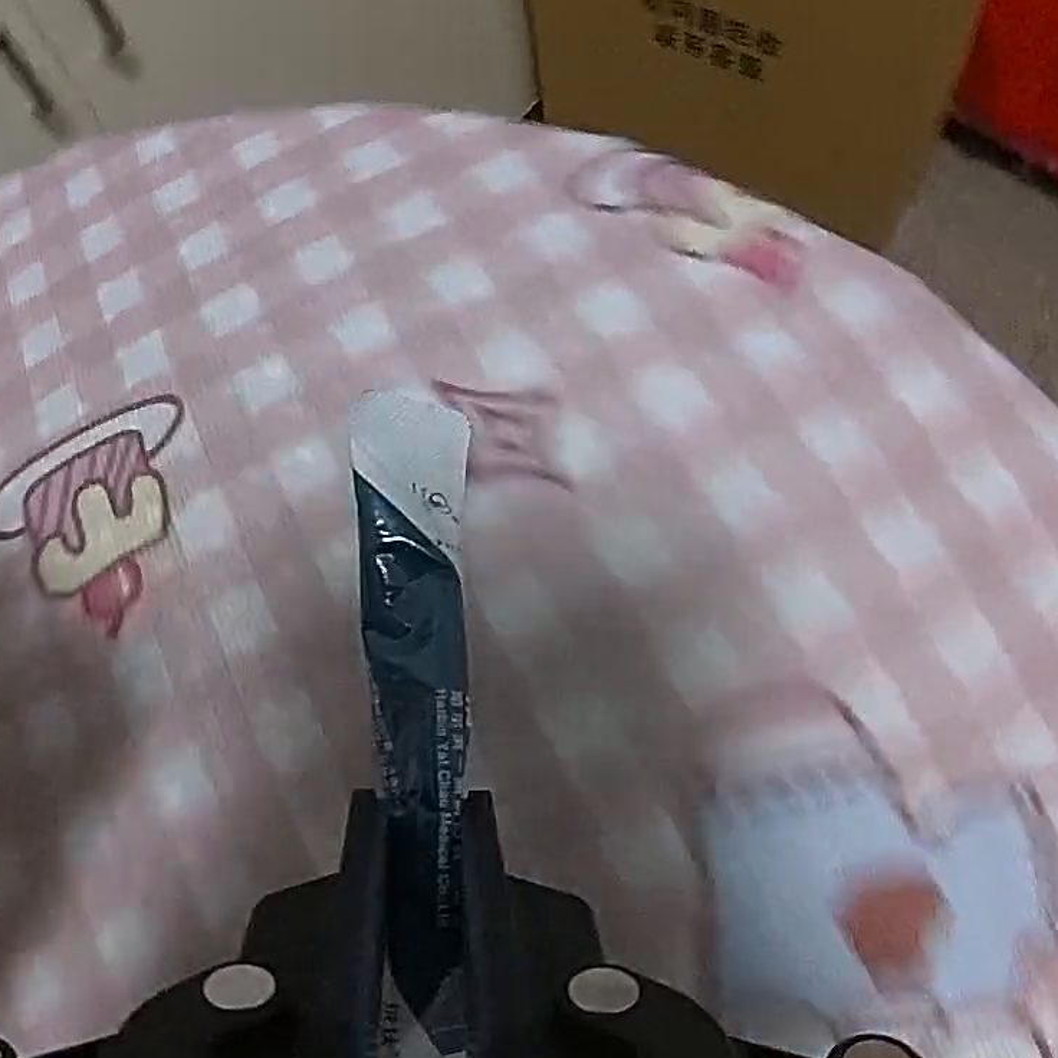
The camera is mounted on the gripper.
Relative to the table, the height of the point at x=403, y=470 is 3.6 centimeters.
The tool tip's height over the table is 2.2 centimeters.
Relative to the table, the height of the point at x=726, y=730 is 0.0 centimeters.
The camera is 15.4 centimeters above the table.
